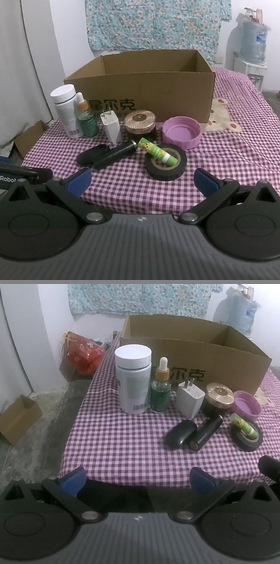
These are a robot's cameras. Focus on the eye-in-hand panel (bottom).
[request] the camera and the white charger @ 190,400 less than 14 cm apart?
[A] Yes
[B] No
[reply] [B] No
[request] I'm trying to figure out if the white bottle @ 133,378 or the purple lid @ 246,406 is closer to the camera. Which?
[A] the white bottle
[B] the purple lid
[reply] [A] the white bottle
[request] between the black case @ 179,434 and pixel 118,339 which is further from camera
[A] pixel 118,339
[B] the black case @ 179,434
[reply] [A] pixel 118,339
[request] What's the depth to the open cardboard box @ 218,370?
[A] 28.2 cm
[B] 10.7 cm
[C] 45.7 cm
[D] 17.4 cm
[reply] [A] 28.2 cm
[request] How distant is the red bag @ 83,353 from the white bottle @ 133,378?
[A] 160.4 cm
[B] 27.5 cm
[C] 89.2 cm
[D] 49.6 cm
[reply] [C] 89.2 cm
